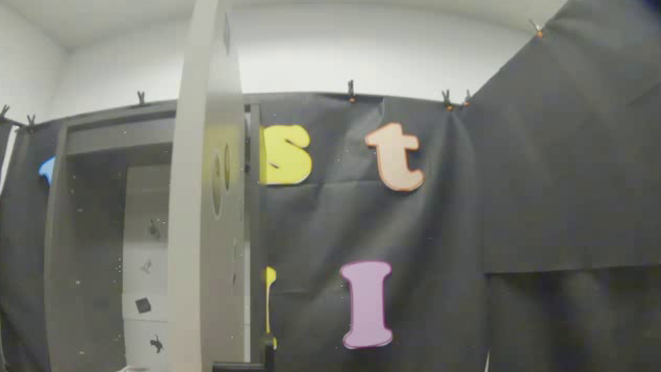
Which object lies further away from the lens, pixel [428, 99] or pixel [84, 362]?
pixel [428, 99]
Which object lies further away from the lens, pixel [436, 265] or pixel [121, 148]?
pixel [436, 265]
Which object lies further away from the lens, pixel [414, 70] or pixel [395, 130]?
pixel [414, 70]
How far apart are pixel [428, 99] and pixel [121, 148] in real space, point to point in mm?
1118 mm
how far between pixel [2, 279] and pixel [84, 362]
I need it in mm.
828 mm
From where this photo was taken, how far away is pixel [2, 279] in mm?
812 mm
